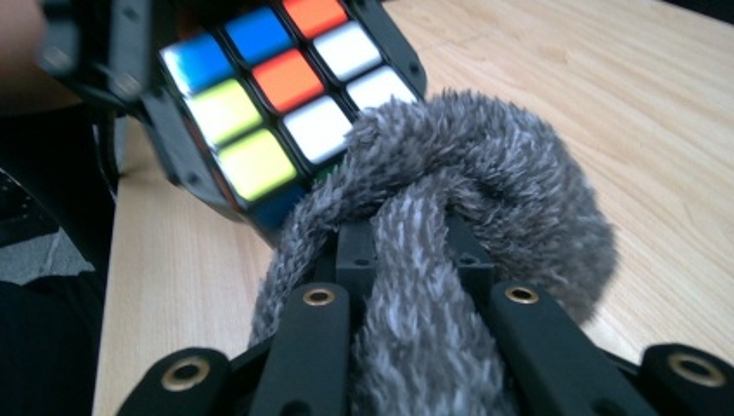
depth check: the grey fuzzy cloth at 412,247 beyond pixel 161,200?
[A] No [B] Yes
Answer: A
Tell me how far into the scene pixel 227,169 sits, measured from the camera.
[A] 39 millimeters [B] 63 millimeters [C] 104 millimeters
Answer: C
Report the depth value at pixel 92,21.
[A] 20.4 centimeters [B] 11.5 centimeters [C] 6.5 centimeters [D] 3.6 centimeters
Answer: B
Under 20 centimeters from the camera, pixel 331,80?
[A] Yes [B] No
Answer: A
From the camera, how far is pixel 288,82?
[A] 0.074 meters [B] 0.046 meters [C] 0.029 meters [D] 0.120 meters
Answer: D
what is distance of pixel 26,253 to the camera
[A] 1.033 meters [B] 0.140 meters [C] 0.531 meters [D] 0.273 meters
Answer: A
